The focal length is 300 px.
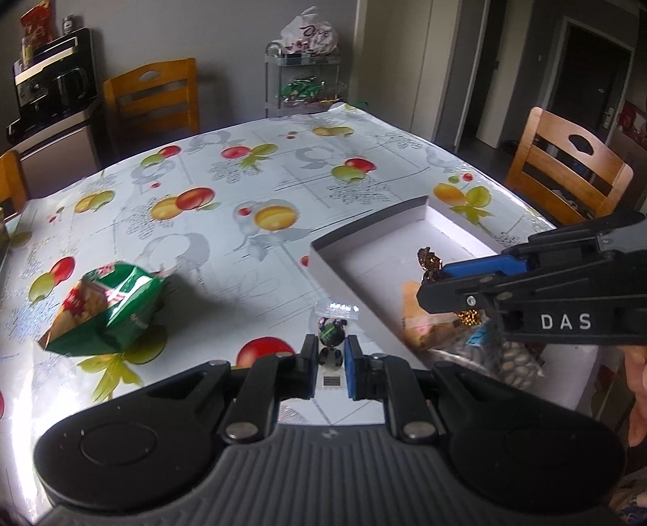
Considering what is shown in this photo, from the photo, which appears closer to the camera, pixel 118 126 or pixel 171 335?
pixel 171 335

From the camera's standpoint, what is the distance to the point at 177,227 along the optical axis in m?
0.366

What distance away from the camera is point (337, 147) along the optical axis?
0.557 meters

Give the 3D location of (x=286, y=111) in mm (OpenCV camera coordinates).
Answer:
(-208, -792, 1343)

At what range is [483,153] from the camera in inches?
104.51

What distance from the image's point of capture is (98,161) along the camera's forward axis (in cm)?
84.6

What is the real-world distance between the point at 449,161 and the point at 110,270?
540 mm

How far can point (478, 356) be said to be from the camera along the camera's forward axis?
0.660 feet

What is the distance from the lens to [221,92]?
4.035ft

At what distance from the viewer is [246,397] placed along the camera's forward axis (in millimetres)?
72

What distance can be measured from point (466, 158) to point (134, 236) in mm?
2829

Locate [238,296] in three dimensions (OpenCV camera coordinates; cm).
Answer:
(-9.1, 2.6, 29.7)

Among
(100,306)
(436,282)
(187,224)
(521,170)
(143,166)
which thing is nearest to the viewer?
(436,282)

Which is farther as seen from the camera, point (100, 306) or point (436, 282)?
point (100, 306)

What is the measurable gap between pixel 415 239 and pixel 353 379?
29.2 centimetres

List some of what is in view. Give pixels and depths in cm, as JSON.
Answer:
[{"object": "fruit-print tablecloth", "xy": [243, 181], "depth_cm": 44.9}, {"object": "crumpled green snack bag", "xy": [105, 308], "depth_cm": 20.1}]

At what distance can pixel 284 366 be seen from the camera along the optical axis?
0.339ft

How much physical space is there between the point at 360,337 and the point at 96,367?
0.265 meters
